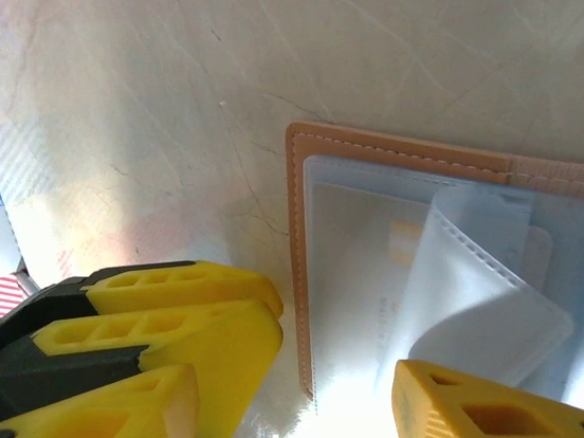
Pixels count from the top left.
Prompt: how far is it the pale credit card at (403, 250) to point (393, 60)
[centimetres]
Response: 4.6 cm

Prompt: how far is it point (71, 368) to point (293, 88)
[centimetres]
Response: 8.8 cm

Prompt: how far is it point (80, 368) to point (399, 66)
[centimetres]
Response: 9.8 cm

